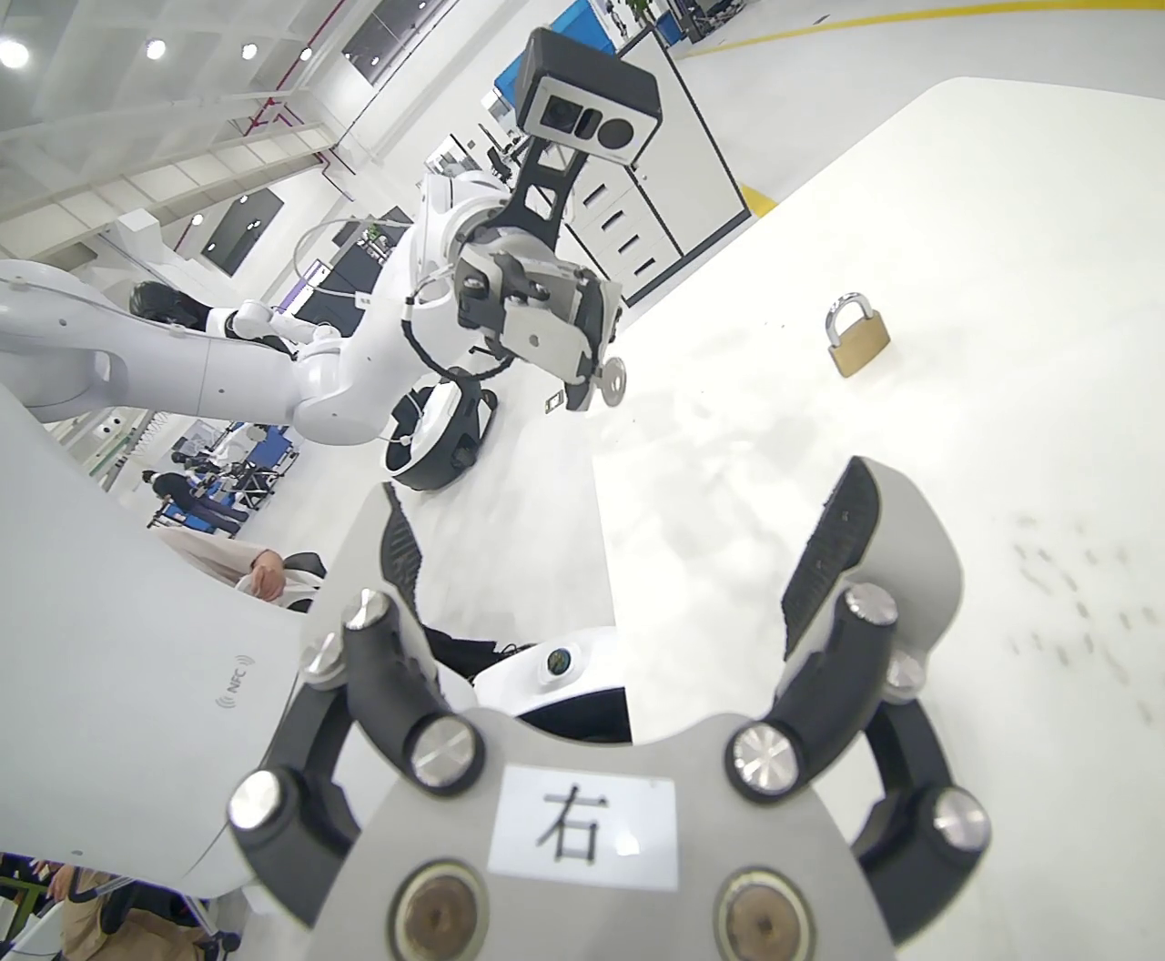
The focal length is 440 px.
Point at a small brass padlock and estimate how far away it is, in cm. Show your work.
Position in the image: (851, 348)
Opposite edges: (830, 350), (875, 311)
Span in pixels = √((875 - 830)² + (350 - 311)²) = 60 px
Real span ≈ 4.1 cm
Distance = focal length × real span / span in pixels = 440 × 4.1 / 60 = 30.1 cm
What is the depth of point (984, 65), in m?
1.52
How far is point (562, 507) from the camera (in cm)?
145.8
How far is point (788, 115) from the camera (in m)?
2.29
